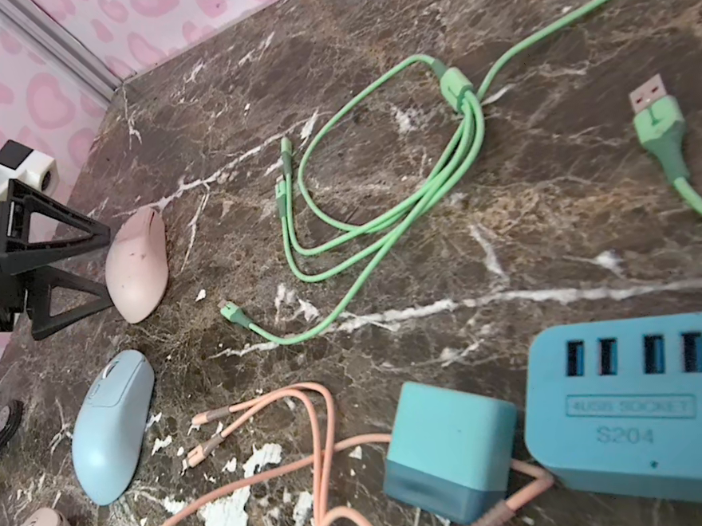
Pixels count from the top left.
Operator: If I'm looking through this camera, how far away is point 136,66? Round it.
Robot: roughly 29 in
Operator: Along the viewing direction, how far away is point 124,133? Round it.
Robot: roughly 25 in
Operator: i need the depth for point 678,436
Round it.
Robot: roughly 7 in
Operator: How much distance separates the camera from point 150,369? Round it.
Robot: roughly 15 in
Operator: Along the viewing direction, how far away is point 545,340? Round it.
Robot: roughly 9 in
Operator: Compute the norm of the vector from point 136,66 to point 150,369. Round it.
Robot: roughly 20 in
